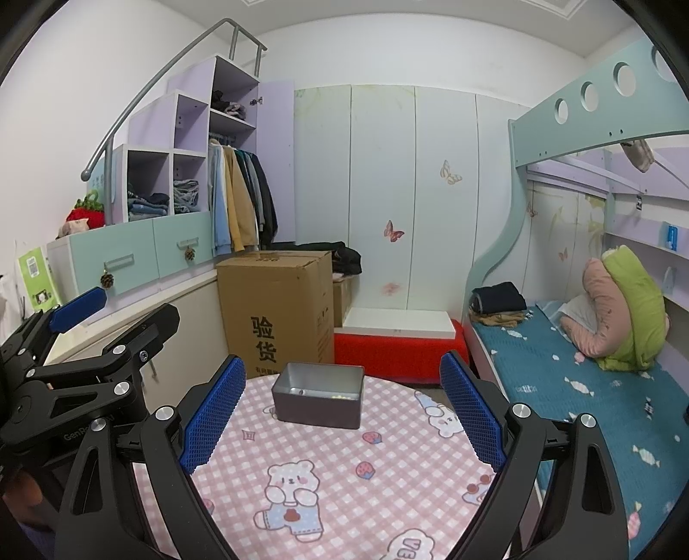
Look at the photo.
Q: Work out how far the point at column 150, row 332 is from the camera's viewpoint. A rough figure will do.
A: The point at column 150, row 332 sits about 11 centimetres away.
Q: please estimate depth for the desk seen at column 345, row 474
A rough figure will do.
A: About 31 centimetres from the camera.
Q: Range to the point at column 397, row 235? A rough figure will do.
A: About 159 centimetres from the camera.
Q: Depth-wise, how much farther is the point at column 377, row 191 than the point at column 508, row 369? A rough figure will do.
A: Around 61 centimetres, I think.
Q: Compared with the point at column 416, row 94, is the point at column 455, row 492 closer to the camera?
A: Yep
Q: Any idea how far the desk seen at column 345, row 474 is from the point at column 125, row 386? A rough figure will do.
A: Roughly 34 centimetres in a straight line.
